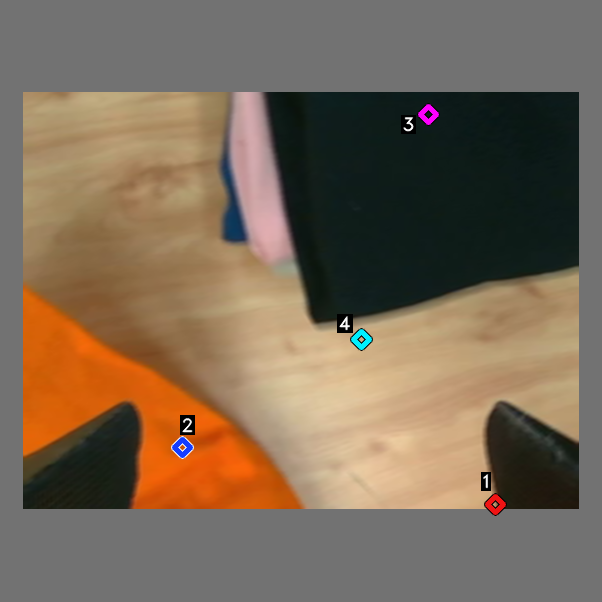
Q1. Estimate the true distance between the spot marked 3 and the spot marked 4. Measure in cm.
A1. The distance is about 16.4 cm.

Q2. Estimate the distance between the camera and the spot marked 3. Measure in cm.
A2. I'd say 26.9 cm.

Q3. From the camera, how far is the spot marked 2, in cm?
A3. Roughly 36.7 cm.

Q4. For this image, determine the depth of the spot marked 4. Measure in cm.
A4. I'd say 39.6 cm.

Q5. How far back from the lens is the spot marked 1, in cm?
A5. Around 41.2 cm.

